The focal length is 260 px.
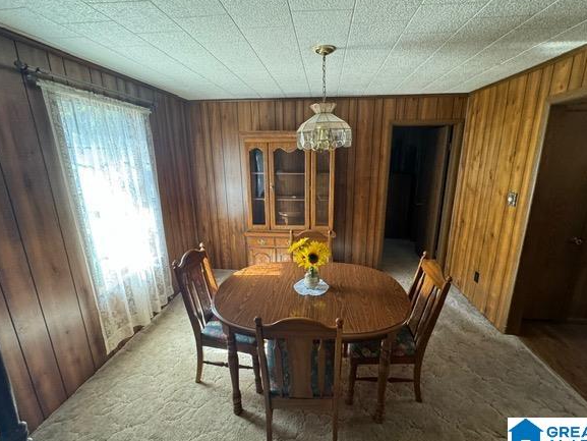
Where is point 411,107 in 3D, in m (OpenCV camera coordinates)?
(1.44, -1.37, 3.12)

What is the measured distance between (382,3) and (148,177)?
7.83 ft

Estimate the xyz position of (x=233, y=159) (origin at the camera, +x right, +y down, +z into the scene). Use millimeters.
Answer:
(-789, -814, 3526)

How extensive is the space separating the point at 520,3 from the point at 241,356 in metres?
2.83

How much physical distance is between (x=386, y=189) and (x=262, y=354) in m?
2.74

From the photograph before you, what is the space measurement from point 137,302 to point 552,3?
340 cm

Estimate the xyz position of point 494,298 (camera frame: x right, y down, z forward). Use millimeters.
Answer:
(1950, 756, 2453)

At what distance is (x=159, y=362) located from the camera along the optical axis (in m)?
2.17

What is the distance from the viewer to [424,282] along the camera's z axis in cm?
185

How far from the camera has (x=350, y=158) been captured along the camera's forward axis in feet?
11.0

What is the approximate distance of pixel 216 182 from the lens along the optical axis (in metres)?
3.64

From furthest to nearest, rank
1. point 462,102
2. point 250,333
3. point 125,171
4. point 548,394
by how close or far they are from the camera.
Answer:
point 462,102
point 125,171
point 548,394
point 250,333

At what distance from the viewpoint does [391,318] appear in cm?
149

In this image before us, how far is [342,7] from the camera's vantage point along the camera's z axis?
1.27 metres

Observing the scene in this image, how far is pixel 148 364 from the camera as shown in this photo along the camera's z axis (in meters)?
2.15

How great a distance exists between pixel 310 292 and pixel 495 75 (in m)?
2.54

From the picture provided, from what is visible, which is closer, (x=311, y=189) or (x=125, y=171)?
(x=125, y=171)

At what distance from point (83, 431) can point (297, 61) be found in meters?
2.84

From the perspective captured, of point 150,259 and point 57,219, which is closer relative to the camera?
point 57,219

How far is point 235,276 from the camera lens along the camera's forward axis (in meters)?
2.10

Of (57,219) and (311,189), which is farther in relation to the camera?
(311,189)

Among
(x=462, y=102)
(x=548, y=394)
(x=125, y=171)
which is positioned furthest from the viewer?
(x=462, y=102)

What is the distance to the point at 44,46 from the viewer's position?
1.73 metres
